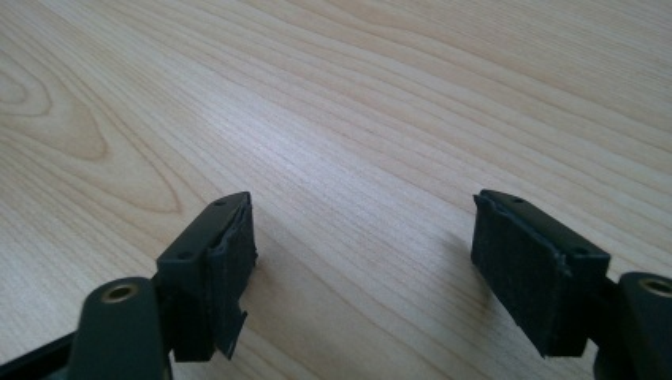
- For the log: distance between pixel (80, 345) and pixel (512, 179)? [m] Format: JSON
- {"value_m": 0.124}
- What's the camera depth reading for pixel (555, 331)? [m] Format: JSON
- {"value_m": 0.063}
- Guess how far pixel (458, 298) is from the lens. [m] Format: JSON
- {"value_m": 0.099}
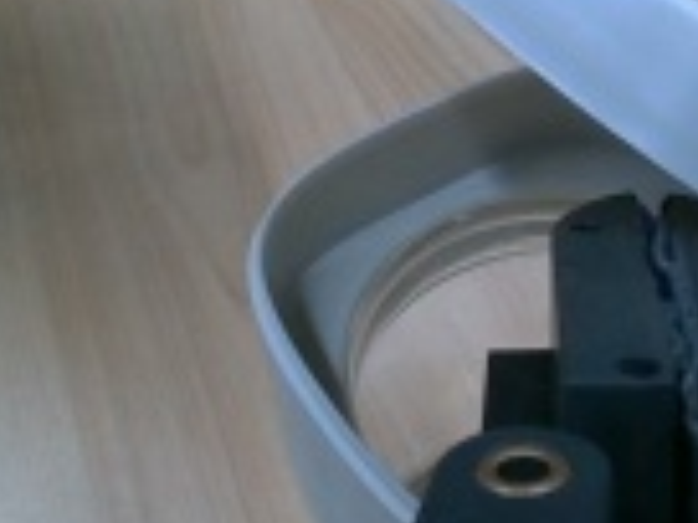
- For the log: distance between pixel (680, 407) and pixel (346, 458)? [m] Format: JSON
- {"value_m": 0.040}
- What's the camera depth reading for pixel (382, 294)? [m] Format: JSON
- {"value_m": 0.171}
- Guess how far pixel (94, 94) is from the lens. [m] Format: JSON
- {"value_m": 0.325}
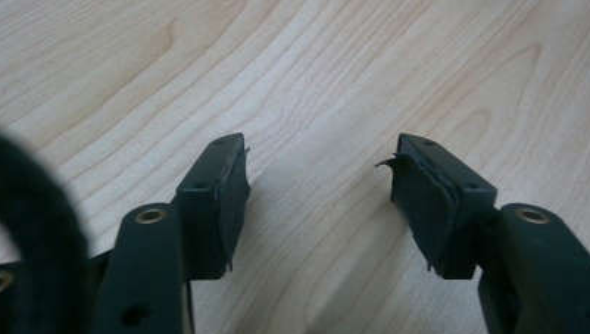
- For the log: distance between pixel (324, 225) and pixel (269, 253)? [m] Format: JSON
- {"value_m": 0.020}
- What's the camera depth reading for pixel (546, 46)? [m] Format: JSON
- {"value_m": 0.144}
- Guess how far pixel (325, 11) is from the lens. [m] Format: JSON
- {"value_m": 0.157}
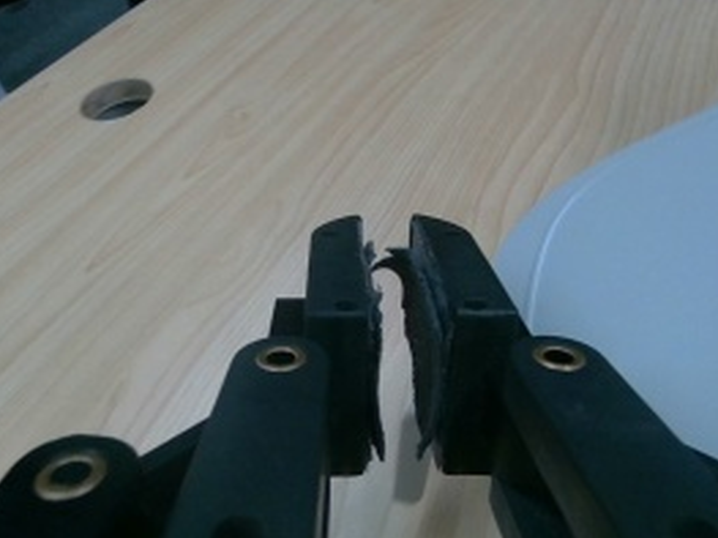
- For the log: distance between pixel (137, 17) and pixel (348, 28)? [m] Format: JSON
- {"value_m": 0.180}
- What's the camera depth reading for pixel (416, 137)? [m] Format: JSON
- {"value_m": 0.338}
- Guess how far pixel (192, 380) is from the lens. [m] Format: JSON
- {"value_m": 0.247}
